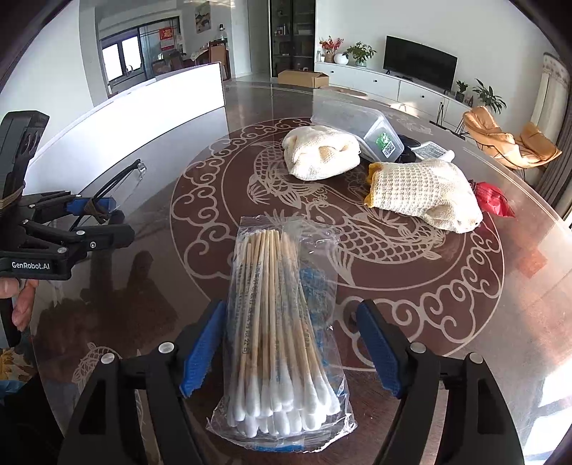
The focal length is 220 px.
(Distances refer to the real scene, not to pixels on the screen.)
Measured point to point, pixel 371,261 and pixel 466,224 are nine centimetres apart.
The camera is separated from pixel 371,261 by fourteen centimetres.
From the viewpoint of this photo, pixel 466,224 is fourteen centimetres away.
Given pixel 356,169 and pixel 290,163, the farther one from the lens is pixel 356,169.
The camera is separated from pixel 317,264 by fourteen centimetres.
